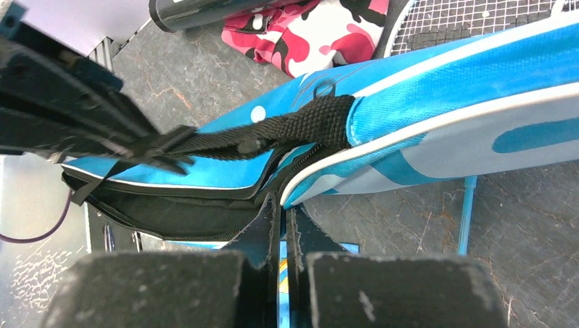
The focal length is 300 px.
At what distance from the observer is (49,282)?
0.559m

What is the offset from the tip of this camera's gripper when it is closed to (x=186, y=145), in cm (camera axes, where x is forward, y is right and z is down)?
(5.2, -6.8, -3.0)

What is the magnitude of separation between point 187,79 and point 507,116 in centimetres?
50.9

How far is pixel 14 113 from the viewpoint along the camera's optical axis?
0.149 meters

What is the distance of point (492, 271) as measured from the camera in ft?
0.823

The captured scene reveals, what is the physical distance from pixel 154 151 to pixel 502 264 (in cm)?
29.4

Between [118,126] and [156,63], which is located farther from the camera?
[156,63]

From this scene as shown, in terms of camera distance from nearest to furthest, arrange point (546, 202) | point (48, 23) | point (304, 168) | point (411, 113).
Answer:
point (411, 113), point (304, 168), point (546, 202), point (48, 23)

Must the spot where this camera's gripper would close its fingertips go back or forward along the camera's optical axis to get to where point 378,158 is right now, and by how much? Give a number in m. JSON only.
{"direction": "back", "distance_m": 0.038}

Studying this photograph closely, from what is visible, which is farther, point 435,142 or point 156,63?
point 156,63

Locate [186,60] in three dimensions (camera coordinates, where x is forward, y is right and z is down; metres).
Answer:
(0.532, -0.183, -0.189)

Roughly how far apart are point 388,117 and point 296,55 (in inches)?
11.84

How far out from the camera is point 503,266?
0.248 meters

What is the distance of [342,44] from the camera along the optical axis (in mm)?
345

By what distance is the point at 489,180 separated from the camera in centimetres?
26.8

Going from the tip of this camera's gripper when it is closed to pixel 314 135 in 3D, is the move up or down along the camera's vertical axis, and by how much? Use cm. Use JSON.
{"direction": "up", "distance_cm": 2.8}

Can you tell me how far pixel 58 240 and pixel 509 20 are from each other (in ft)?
2.595

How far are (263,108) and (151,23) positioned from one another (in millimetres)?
520

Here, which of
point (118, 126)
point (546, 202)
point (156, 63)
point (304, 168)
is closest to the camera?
point (304, 168)

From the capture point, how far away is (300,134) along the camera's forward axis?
12.1 cm

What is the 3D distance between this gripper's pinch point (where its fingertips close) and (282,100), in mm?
118

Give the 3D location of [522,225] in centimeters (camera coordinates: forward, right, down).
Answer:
(24.9, 20.0, 5.2)

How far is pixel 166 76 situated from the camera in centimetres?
54.9

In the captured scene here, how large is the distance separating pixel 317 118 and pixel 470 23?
29.1 centimetres

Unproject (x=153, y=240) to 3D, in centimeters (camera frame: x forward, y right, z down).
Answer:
(45.7, -20.8, 11.8)

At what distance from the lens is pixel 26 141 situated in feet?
0.515

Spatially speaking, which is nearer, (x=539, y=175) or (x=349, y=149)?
(x=349, y=149)
